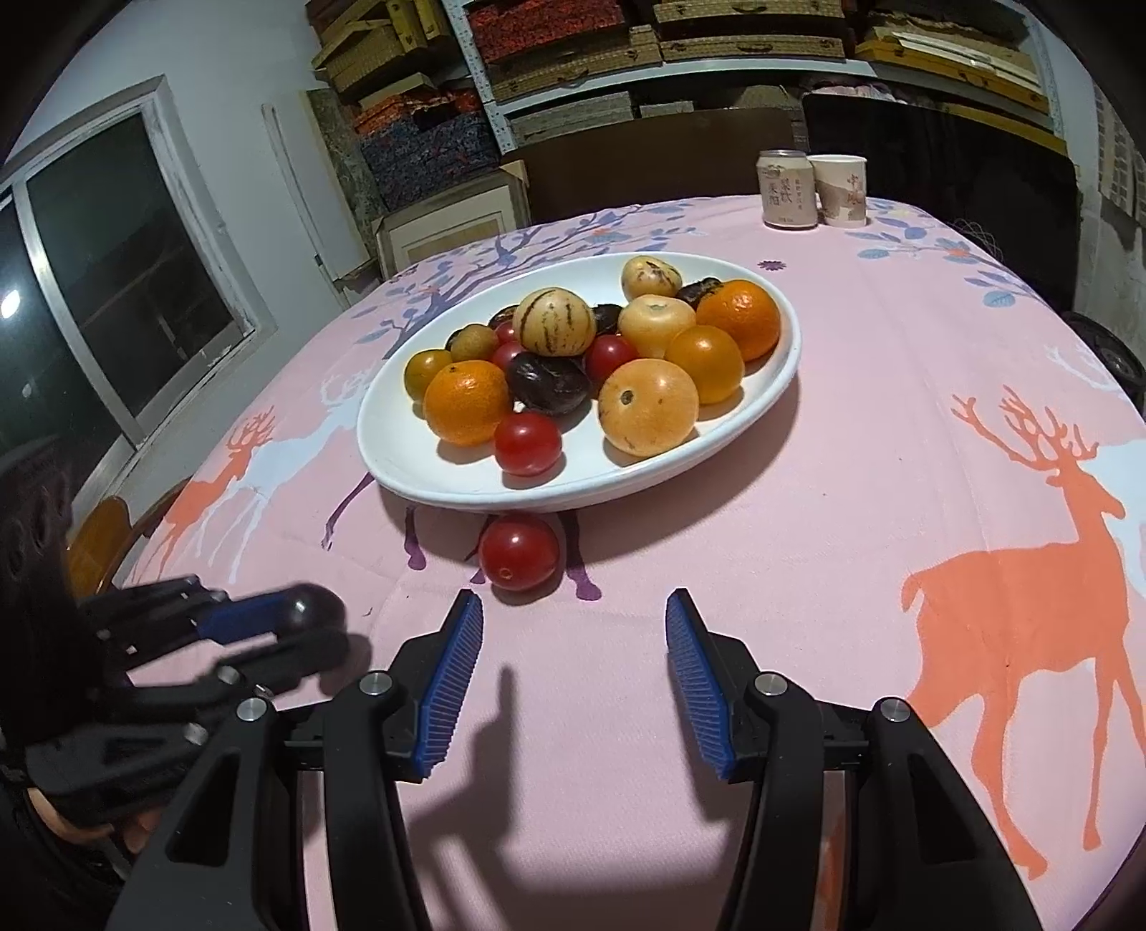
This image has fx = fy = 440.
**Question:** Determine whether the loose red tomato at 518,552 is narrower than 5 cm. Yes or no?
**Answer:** Yes

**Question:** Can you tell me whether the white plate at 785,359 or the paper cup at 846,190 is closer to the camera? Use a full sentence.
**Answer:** Weighing the white plate at 785,359 against the paper cup at 846,190 for camera distance, the nearer is the white plate.

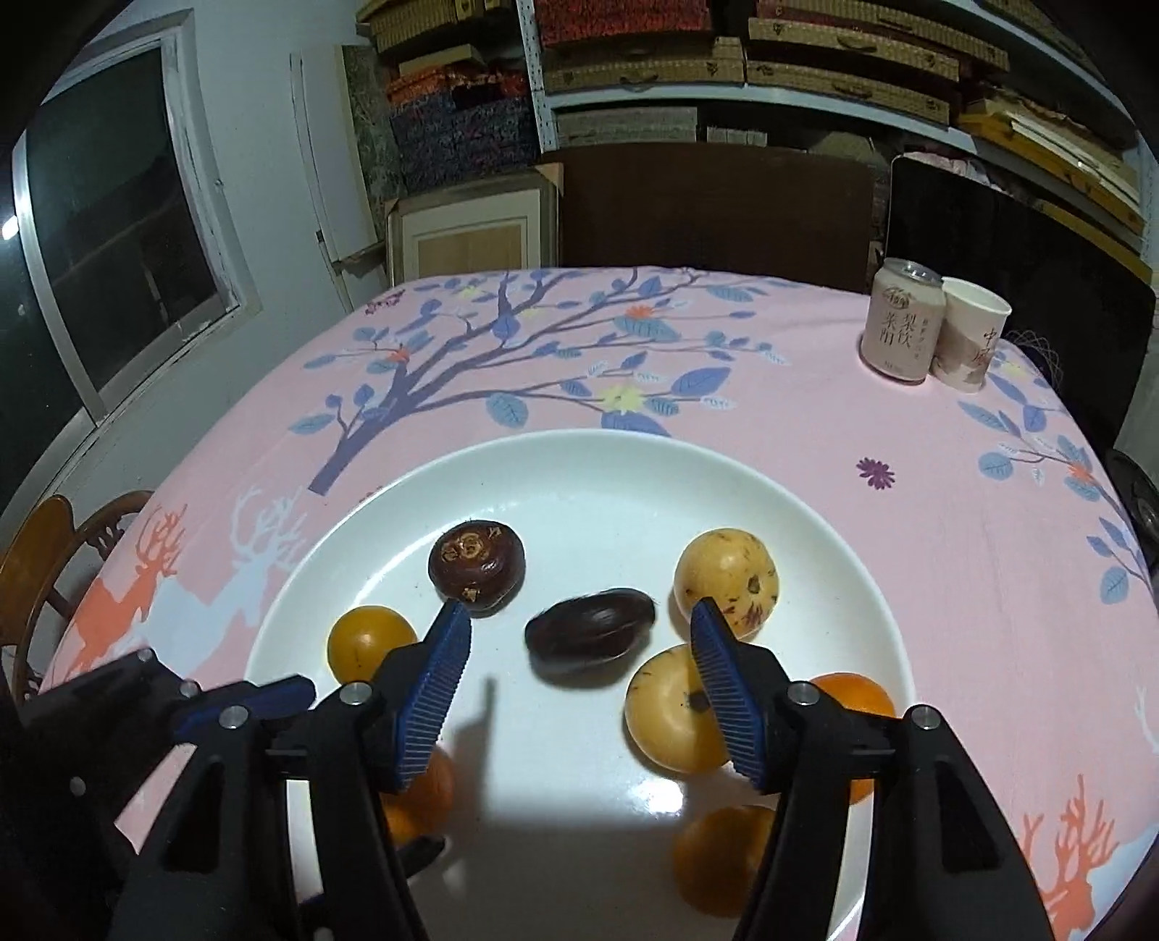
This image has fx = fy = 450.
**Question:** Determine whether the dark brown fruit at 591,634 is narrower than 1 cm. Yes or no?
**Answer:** No

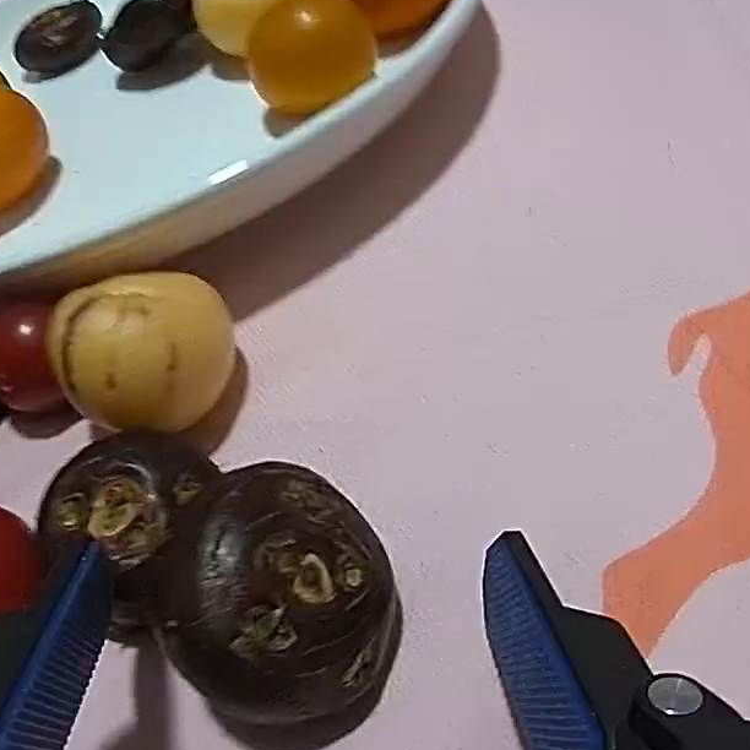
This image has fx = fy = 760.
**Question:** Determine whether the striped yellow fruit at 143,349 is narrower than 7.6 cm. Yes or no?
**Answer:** Yes

